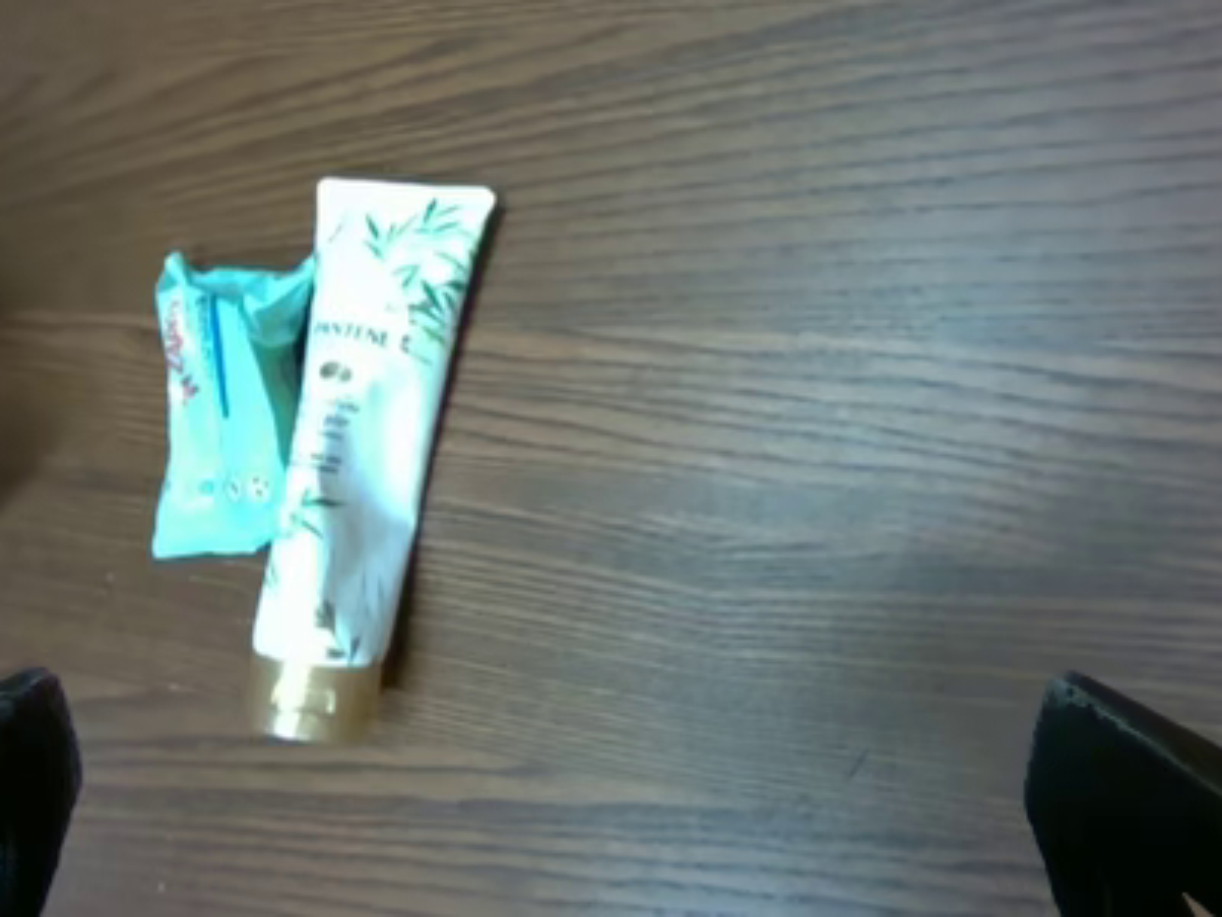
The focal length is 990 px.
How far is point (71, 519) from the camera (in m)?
0.46
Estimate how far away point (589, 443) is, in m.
0.37
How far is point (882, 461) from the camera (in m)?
0.34
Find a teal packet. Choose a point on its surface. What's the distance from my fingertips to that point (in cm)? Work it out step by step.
Where the fingertips would meet: at (543, 726), depth ~ 9.5 cm
Teal packet: at (233, 309), depth ~ 39.2 cm
Forward = object depth - fingertip depth = 39.2 - 9.5 = 29.7 cm
Right of the fingertips ~ -12.4 cm
Down from the fingertips ~ -5.6 cm
Distance = sqrt(forward**2 + right**2 + down**2) = sqrt(29.7**2 + (-12.4)**2 + (-5.6)**2) = 32.7 cm
